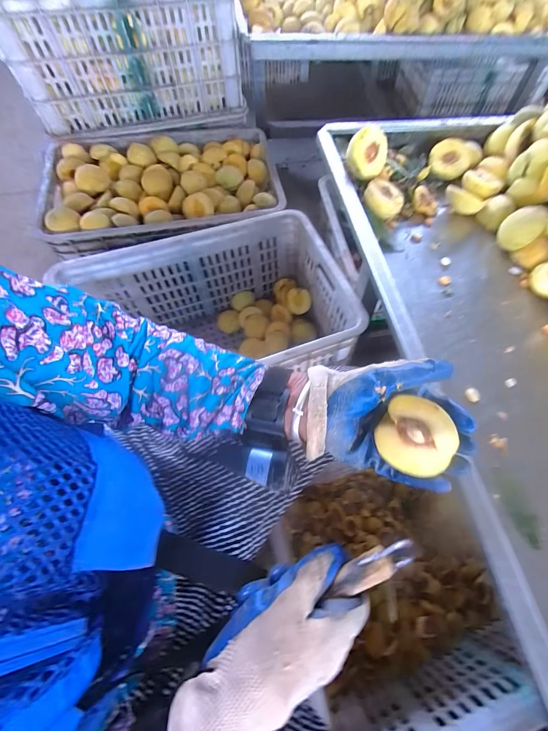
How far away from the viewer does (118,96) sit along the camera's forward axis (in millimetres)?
858

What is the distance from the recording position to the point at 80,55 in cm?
77.7

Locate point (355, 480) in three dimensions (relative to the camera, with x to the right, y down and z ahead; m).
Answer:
(0.176, 0.236, 0.671)

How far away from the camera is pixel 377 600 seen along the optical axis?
53.7cm

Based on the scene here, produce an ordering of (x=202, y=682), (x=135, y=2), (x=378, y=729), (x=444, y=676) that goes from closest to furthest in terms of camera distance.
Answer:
(x=202, y=682)
(x=378, y=729)
(x=444, y=676)
(x=135, y=2)

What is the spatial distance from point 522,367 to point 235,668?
17.67 inches

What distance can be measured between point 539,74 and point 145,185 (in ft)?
4.890

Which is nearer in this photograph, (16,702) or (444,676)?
(16,702)

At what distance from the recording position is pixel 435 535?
626 mm

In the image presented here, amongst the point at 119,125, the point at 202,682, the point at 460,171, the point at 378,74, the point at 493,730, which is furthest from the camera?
the point at 378,74

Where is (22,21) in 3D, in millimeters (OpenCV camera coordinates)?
(-487, -682, 714)

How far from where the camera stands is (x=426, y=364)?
10.40 inches

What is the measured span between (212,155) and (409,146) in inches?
19.57

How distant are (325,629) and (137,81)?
1.129 meters

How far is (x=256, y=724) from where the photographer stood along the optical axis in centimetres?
19.8

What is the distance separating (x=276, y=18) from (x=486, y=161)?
728 millimetres

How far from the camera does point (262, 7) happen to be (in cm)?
87.3

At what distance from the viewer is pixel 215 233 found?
730mm

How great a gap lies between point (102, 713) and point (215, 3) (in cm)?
119.7

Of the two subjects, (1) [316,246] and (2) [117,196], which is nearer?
(1) [316,246]

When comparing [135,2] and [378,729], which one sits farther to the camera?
[135,2]

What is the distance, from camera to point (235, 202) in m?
0.785

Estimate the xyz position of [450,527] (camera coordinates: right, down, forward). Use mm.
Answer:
(365, 328, 637)
